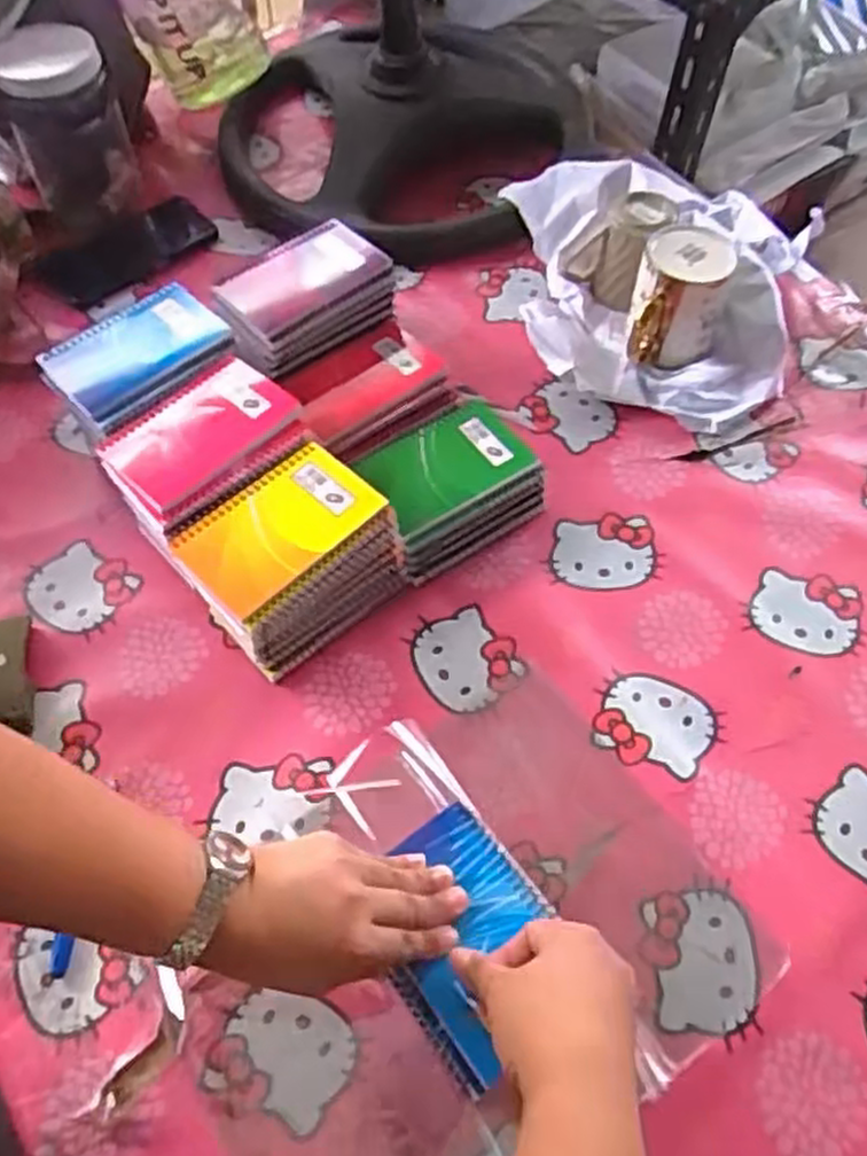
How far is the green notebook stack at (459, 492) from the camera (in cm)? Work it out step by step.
Edge pixels: (398, 531), (536, 455)
Actual size: about 12.7 cm
Size in pixels = sqrt((536 - 398)^2 + (531 - 455)^2) = 158 px
Focal length: about 870 px
Depth = focal length * actual size / size in pixels = 870 * 12.7 / 158 = 69.9 cm
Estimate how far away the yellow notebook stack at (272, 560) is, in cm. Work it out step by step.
Edge pixels: (214, 618), (383, 494)
Actual size: about 15.3 cm
Size in pixels = sqrt((383 - 214)^2 + (618 - 494)^2) = 210 px
Depth = focal length * actual size / size in pixels = 870 * 15.3 / 210 = 63.4 cm
